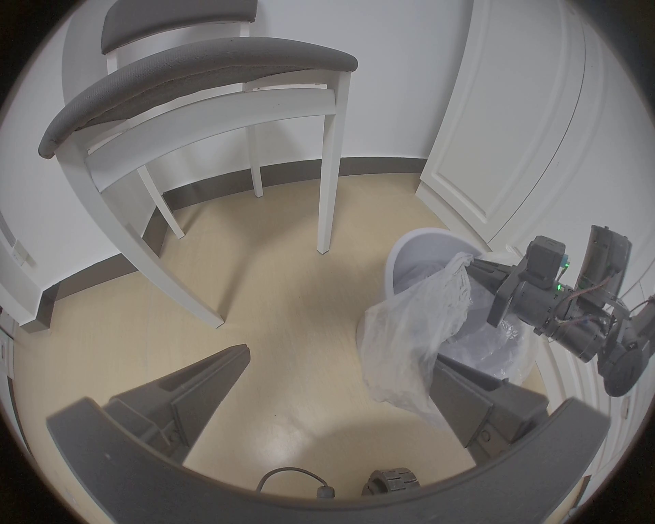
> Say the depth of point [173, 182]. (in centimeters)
Approximately 49.7 cm
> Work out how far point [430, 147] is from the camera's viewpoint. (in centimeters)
Approximately 79.4 cm
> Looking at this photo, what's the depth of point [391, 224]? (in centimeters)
Approximately 60.9 cm
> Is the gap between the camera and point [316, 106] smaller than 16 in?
Yep
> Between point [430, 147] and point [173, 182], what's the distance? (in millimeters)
Approximately 1246 mm
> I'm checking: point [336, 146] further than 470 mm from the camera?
Nope
